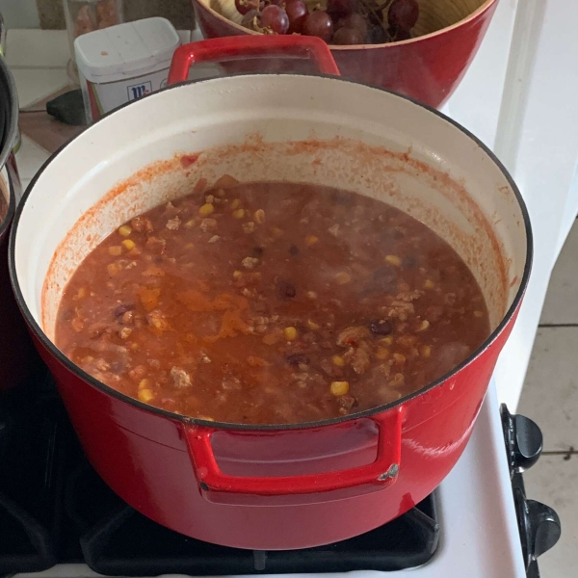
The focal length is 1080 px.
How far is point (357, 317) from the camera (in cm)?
59.7
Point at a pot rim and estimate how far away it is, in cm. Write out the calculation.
Location: (271, 427)
Edge pixels: (24, 311), (529, 261)
Span in the image = √((529 - 24)² + (311 - 261)²) = 507 px
Real span ≈ 22.2 cm
Depth = focal length · real span / span in the image = 1080 · 22.2 / 507 = 47.3 cm
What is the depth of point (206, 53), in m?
0.599
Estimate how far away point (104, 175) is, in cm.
61.5
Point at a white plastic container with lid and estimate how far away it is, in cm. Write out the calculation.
Location: (123, 63)
Edge pixels: (83, 92), (173, 27)
Span in the image = √((173 - 83)² + (92 - 27)²) = 111 px
Real span ≈ 7.2 cm
Depth = focal length · real span / span in the image = 1080 · 7.2 / 111 = 70.1 cm
